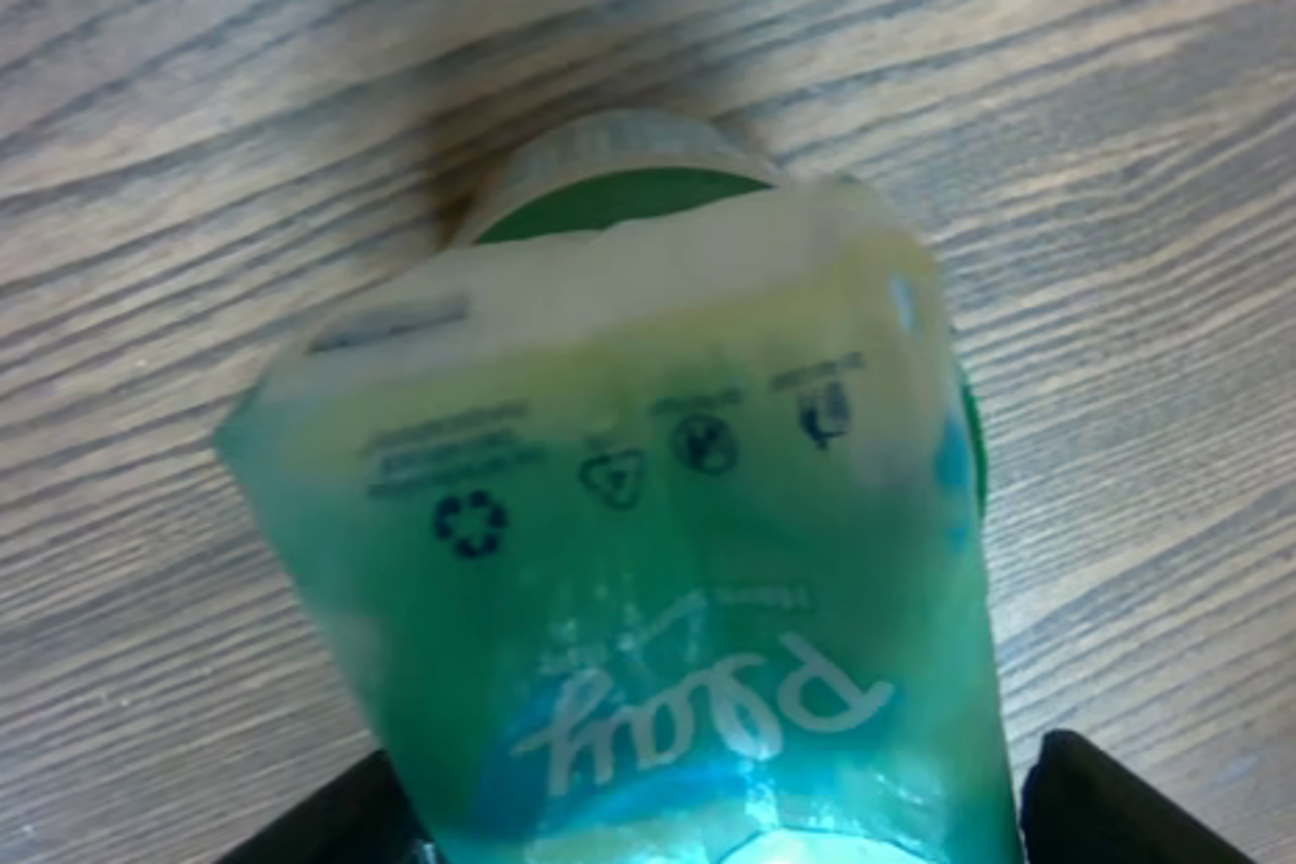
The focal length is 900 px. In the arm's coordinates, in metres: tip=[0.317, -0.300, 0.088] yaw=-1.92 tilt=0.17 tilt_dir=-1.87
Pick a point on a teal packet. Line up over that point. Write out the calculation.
Teal packet: at (599, 461)
Where the gripper would land: (662, 417)
Gap right in the picture ~ -0.013 m
Gap up in the picture ~ 0.043 m (measured parallel to the ground, though from here the point appears below the landing spot)
Picture right, in the arm's axes = (cos(yaw), sin(yaw)) = (cos(-1.92), sin(-1.92)) = (-0.342, -0.940)
Picture up, in the arm's axes = (-sin(yaw), cos(yaw)) = (0.940, -0.342)
Move = gap right * picture right + gap up * picture up = -0.013 * (-0.342, -0.940) + 0.043 * (0.940, -0.342) = (0.045, -0.002) m
New position = tip + move = (0.317, -0.300) + (0.045, -0.002) = (0.362, -0.302) m
Length of the move = sqrt(0.045**2 + (-0.002)**2) = 0.045 m
Lined up to begin with (within 0.02 m)? 0.045 >= 0.02, so no
